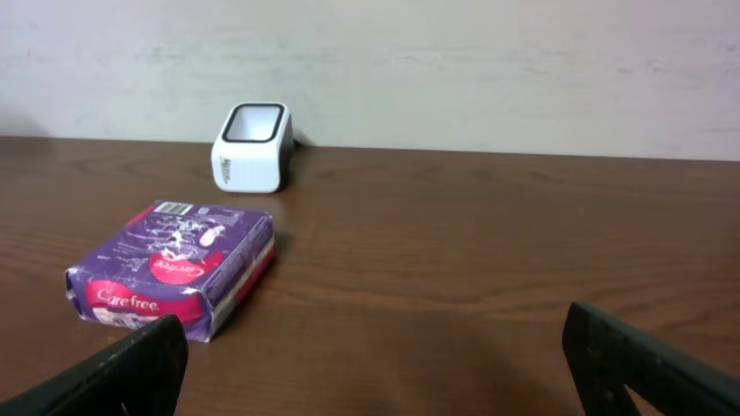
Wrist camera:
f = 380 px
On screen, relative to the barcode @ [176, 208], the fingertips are lower.
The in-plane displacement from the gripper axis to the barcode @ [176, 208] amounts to 7 in to the left and 3 in down.
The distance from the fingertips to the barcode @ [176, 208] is 12 in.
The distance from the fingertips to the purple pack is 9 in.
